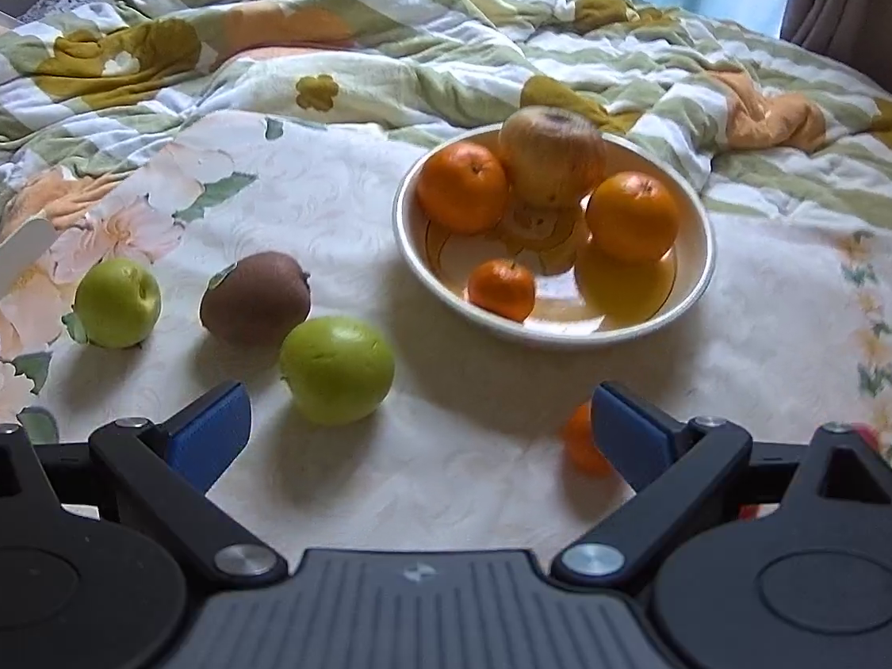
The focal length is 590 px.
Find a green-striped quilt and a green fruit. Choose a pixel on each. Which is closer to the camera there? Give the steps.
Green-striped quilt: pixel (269, 17), depth ≈ 93.9 cm
Green fruit: pixel (335, 361), depth ≈ 25.8 cm
Depths: 25.8 < 93.9
Closer: green fruit
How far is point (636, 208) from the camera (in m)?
0.32
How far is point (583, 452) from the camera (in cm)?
25.1
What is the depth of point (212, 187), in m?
0.42
